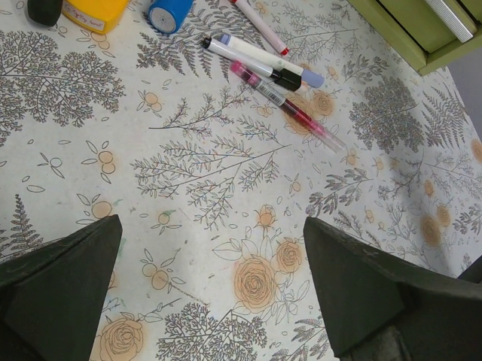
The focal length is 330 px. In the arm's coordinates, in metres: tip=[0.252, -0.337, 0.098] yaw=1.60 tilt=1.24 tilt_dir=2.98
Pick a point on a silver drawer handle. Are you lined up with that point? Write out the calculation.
Silver drawer handle: at (445, 15)
Where the gripper would land, going straight down: (150, 246)
Gap right in the picture: about 0.329 m
Gap up in the picture: about 0.296 m
Picture right, in the arm's axes = (cos(yaw), sin(yaw)) = (cos(1.60), sin(1.60)) = (-0.029, 1.000)
Picture up, in the arm's axes = (-sin(yaw), cos(yaw)) = (-1.000, -0.029)
Move = gap right * picture right + gap up * picture up = 0.329 * (-0.029, 1.000) + 0.296 * (-1.000, -0.029) = (-0.306, 0.320) m
Goal = tip + move = (0.252, -0.337) + (-0.306, 0.320) = (-0.054, -0.017) m
Length of the move = sqrt((-0.306)^2 + 0.320^2) = 0.443 m
Lined up (within 0.02 m)? 0.443 >= 0.02, so no
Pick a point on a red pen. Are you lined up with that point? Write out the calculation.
Red pen: at (259, 84)
Where the gripper would land, going straight down: (150, 246)
Gap right in the picture: about 0.088 m
Gap up in the picture: about 0.152 m
Picture right, in the arm's axes = (cos(yaw), sin(yaw)) = (cos(1.60), sin(1.60)) = (-0.029, 1.000)
Picture up, in the arm's axes = (-sin(yaw), cos(yaw)) = (-1.000, -0.029)
Move = gap right * picture right + gap up * picture up = 0.088 * (-0.029, 1.000) + 0.152 * (-1.000, -0.029) = (-0.155, 0.084) m
Goal = tip + move = (0.252, -0.337) + (-0.155, 0.084) = (0.097, -0.253) m
Length of the move = sqrt((-0.155)^2 + 0.084^2) = 0.176 m
Lined up (within 0.02 m)? 0.176 >= 0.02, so no
